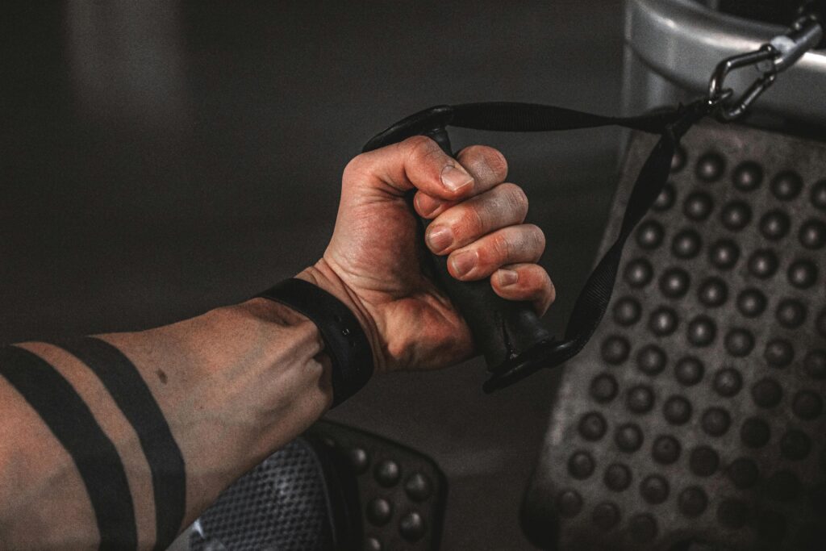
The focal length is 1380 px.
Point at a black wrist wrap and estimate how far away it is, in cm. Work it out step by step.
Position in the image: (332, 333)
Edges: (293, 278), (365, 382)
Apparent span = sqrt((365 - 293)^2 + (382 - 278)^2) = 126 px
Actual span: about 7.4 cm
Depth = focal length * actual span / apparent span = 1380 * 7.4 / 126 = 81.0 cm
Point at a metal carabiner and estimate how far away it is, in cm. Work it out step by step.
Position in the image: (752, 89)
Edges: (715, 109), (773, 46)
Apparent span = sqrt((773 - 715)^2 + (109 - 46)^2) = 86 px
Actual span: about 4.7 cm
Depth = focal length * actual span / apparent span = 1380 * 4.7 / 86 = 75.4 cm
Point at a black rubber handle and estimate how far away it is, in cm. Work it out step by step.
Position in the image: (477, 297)
Edges: (406, 118), (519, 376)
Apparent span = sqrt((519 - 406)^2 + (376 - 118)^2) = 282 px
Actual span: about 15.2 cm
Depth = focal length * actual span / apparent span = 1380 * 15.2 / 282 = 74.4 cm
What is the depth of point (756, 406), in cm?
97.0
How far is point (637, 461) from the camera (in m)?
0.999
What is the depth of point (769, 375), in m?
0.967
